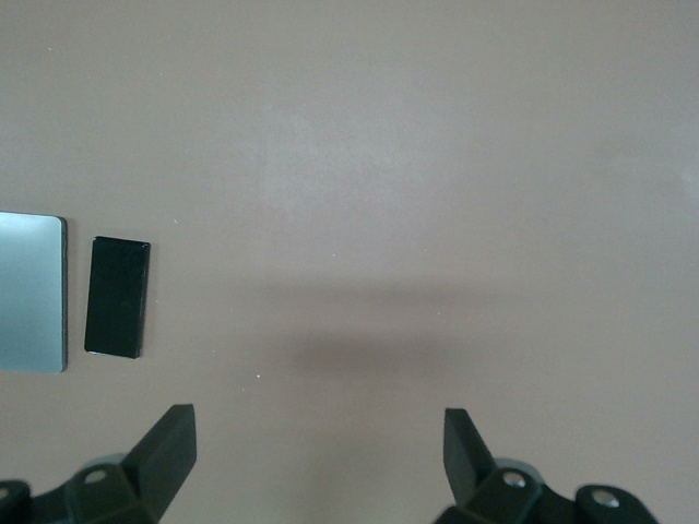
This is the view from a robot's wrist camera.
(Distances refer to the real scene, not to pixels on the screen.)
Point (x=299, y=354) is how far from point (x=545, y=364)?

33.6cm.

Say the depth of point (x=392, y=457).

59.1cm.

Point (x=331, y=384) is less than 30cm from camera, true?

No.

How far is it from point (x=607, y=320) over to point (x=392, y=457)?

35.1cm.

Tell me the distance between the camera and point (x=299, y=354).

57.3cm.

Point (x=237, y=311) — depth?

56.6cm.

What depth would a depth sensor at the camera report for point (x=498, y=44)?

52.7cm.

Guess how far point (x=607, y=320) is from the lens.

57.0cm.

